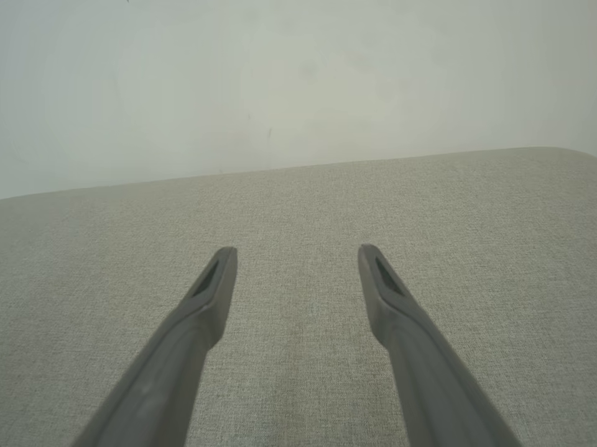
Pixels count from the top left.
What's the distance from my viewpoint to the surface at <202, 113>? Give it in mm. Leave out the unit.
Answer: 605
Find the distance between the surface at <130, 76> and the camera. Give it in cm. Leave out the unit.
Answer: 58.2
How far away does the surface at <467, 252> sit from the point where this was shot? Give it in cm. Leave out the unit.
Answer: 25.3
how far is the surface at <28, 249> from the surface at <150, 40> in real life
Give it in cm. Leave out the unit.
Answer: 39.9
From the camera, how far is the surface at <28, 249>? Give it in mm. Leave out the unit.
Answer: 356
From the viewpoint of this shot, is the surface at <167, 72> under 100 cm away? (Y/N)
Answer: Y
